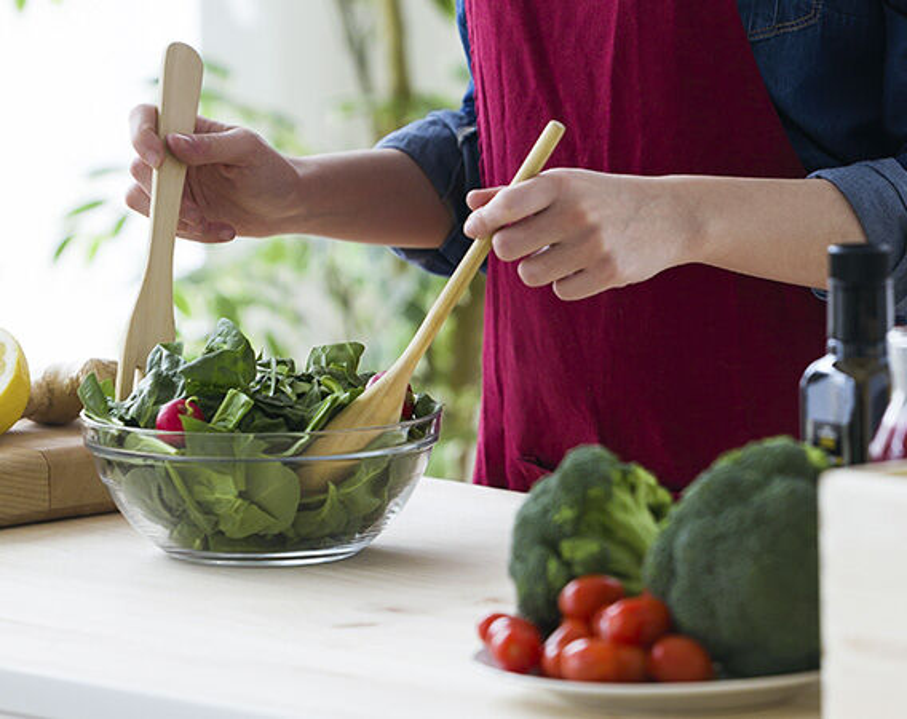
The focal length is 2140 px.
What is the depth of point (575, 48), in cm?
188.5
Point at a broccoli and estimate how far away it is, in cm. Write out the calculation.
Location: (746, 558)
Opposite edges: (740, 673), (756, 443)
Size in pixels = √((756 − 740)² + (673 − 443)²) = 231 px
True size ≈ 12.3 cm
Distance from the camera = focal length × true size ÷ size in pixels = 2140 × 12.3 ÷ 231 = 113.9 cm
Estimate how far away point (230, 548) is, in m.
1.483
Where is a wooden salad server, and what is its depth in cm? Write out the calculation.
Location: (401, 373)
Opposite edges: (315, 491), (561, 127)
Size in pixels = √((561 − 315)² + (491 − 127)²) = 439 px
True size ≈ 31.0 cm
Distance from the camera = focal length × true size ÷ size in pixels = 2140 × 31.0 ÷ 439 = 151.1 cm
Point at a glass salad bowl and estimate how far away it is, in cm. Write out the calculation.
Location: (261, 488)
Opposite edges: (107, 488), (417, 481)
Size in pixels = √((417 − 107)² + (488 − 481)²) = 310 px
True size ≈ 21.4 cm
Distance from the camera = focal length × true size ÷ size in pixels = 2140 × 21.4 ÷ 310 = 147.7 cm
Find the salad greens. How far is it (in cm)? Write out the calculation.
Location: (241, 448)
Opposite edges: (95, 432), (420, 467)
Size in pixels = √((420 − 95)² + (467 − 432)²) = 327 px
True size ≈ 22.7 cm
Distance from the camera = focal length × true size ÷ size in pixels = 2140 × 22.7 ÷ 327 = 148.6 cm
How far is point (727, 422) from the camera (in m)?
1.851
